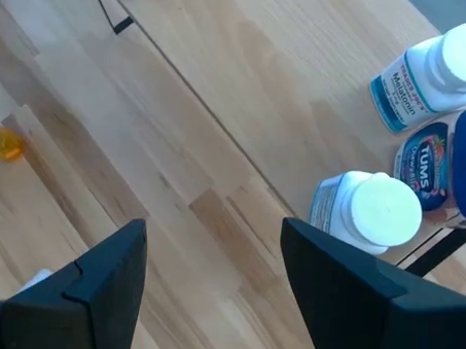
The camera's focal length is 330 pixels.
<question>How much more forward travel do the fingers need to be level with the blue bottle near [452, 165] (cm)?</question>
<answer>9.2 cm or so.</answer>
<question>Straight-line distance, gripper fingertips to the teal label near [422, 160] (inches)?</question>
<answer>Something like 7.6 in.</answer>
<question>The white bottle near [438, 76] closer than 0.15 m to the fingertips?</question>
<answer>Nope.</answer>
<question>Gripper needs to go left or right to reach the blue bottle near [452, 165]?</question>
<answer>Hmm, right.</answer>
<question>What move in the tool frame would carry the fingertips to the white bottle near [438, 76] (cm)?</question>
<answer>Move the gripper 14.5 cm to the right, 4.1 cm up and 11.6 cm forward.</answer>
